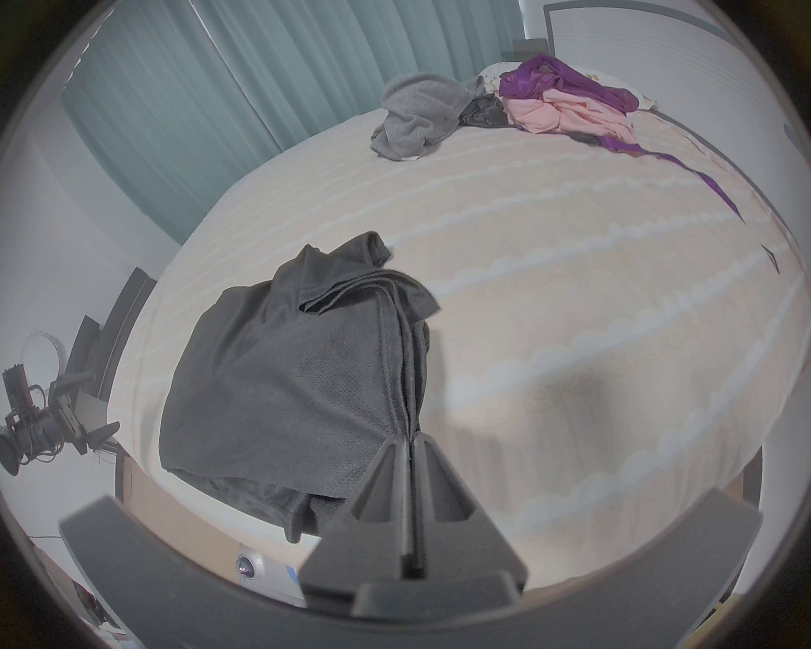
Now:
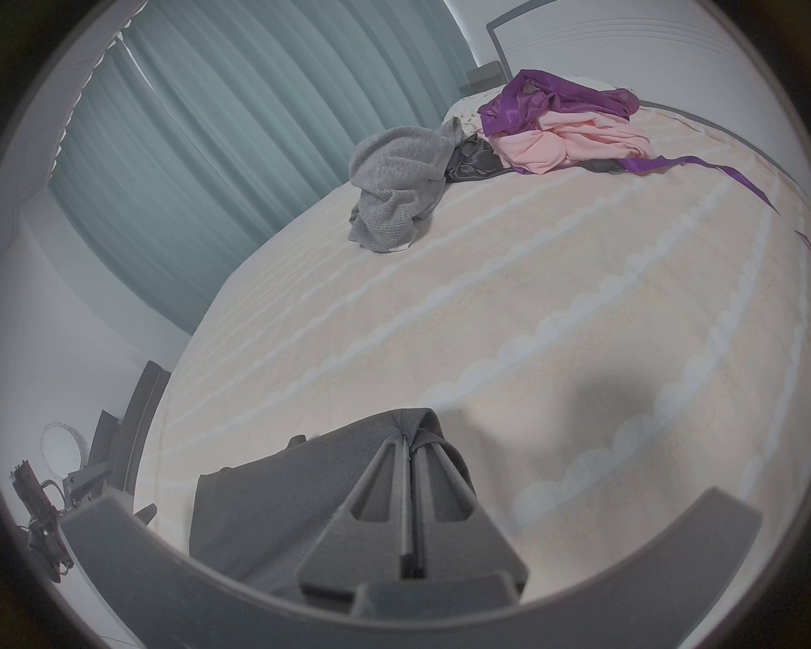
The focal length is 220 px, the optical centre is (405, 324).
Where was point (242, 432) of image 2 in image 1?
[254, 272]
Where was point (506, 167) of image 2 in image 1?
[509, 124]
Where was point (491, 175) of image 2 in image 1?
[496, 126]
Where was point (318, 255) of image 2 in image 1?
[338, 162]
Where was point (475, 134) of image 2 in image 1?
[493, 93]
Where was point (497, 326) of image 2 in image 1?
[465, 199]
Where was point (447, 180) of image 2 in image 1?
[460, 123]
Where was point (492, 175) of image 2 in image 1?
[497, 126]
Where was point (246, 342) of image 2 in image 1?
[261, 221]
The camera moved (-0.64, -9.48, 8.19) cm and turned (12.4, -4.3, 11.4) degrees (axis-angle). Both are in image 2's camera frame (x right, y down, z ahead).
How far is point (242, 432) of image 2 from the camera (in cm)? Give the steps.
Match in image 1: (254, 272)
Lens distortion: too large to triangulate
Depth ~ 19.9 cm
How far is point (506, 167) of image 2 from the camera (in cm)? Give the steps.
Match in image 1: (509, 124)
Lens distortion: too large to triangulate
Depth ~ 27.1 cm
